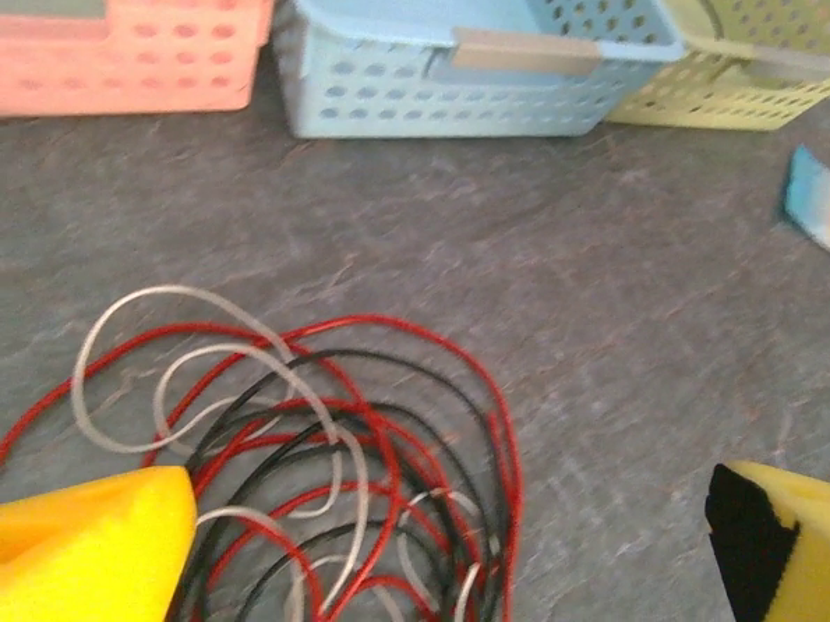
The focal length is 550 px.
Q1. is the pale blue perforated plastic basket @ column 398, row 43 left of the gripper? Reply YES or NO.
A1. YES

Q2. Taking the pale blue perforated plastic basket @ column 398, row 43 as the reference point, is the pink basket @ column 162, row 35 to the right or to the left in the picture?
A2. left

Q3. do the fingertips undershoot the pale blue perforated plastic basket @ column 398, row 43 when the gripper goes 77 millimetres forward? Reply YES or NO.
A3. YES

